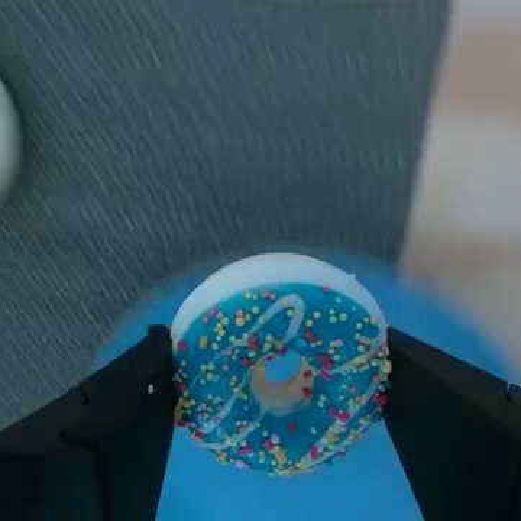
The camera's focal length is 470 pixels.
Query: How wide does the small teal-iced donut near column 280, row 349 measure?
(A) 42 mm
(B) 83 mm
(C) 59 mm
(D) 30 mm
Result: A
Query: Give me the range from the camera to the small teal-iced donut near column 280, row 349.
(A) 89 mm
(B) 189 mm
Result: A
